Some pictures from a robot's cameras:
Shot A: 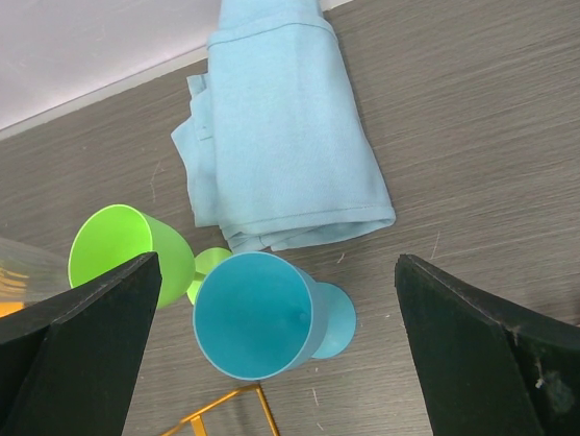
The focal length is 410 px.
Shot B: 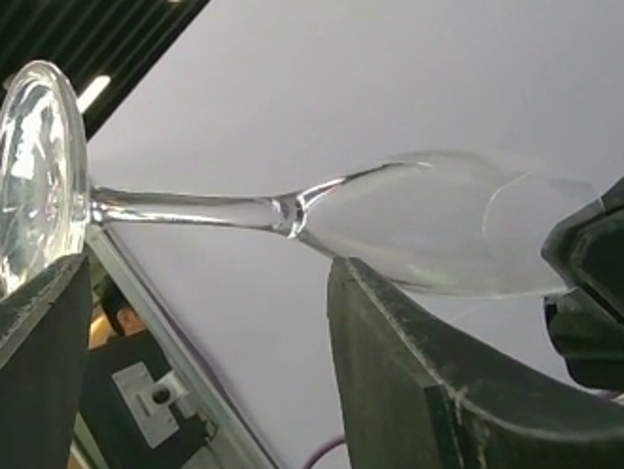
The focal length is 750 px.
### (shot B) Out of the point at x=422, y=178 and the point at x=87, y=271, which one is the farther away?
the point at x=422, y=178

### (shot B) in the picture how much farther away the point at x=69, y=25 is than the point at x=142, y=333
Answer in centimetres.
about 185.4 centimetres

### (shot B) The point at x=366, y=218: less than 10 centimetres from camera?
nope

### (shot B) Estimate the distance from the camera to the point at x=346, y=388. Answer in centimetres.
about 13.1 centimetres

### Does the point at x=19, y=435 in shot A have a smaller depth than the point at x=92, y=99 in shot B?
yep

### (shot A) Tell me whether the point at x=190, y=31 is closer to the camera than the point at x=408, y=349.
nope

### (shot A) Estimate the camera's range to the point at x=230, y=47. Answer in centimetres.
about 45.6 centimetres

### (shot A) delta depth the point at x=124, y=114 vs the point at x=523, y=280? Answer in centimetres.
about 21.8 centimetres

